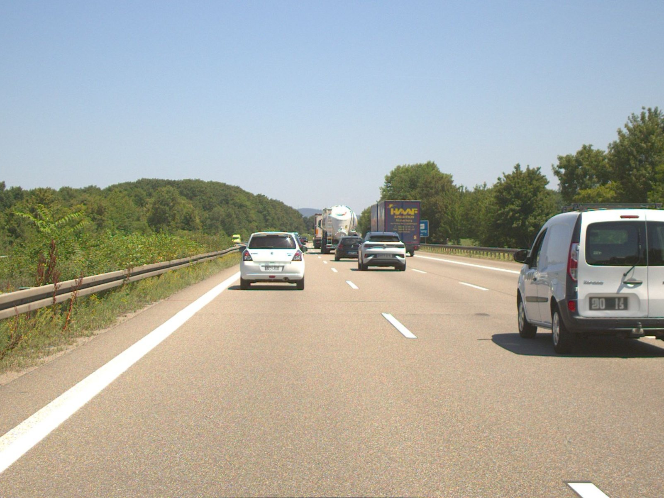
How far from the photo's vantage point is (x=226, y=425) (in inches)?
440

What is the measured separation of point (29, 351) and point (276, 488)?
9.20m

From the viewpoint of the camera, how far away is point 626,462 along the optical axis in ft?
31.5

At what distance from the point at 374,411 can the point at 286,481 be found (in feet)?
11.7

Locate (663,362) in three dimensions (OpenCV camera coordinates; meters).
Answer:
(3.95, 1.34, 17.01)

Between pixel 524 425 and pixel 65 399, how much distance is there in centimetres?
428

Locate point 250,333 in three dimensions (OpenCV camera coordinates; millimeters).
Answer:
(-1218, 1253, 21374)

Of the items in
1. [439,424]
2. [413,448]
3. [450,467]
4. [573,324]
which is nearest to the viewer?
[450,467]

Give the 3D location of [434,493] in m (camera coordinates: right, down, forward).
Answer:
(0.60, 1.41, 8.29)

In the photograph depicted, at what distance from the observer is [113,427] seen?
1113 cm

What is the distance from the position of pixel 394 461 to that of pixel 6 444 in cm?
282

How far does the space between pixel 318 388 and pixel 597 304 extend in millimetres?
3983

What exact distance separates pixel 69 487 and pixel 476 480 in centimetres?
249

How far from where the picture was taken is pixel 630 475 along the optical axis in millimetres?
9079

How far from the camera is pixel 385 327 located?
23.2 meters

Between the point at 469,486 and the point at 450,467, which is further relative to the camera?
the point at 450,467

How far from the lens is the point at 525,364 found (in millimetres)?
16650

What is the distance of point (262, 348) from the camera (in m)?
18.6

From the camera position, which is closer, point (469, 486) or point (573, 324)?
point (469, 486)

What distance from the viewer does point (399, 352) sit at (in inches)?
718

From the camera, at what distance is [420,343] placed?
1972 cm

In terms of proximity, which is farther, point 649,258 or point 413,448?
point 649,258

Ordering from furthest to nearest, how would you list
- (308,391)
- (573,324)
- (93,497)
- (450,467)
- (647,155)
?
1. (647,155)
2. (573,324)
3. (308,391)
4. (450,467)
5. (93,497)
